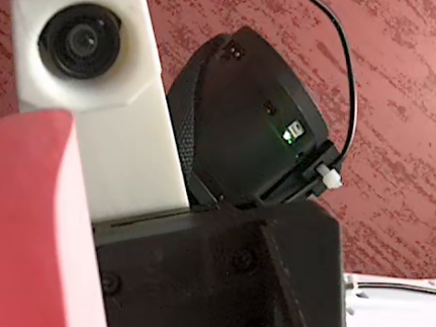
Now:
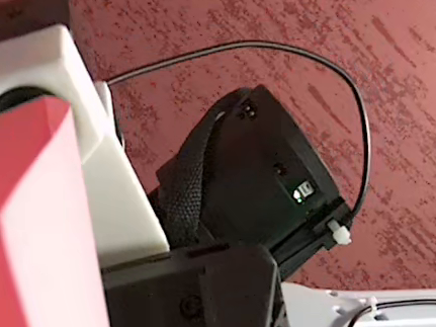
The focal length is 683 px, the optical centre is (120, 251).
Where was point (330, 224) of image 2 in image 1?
moved
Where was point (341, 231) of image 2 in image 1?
moved
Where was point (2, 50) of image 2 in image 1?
moved
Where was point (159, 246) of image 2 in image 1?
moved
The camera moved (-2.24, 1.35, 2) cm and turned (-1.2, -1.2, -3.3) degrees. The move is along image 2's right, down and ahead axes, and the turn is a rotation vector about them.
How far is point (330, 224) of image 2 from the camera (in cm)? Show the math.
In image 1: it moved, so can't triangulate
Estimated depth ≈ 29.7 cm
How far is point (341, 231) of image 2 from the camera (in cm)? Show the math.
In image 1: it moved, so can't triangulate
Estimated depth ≈ 30.0 cm
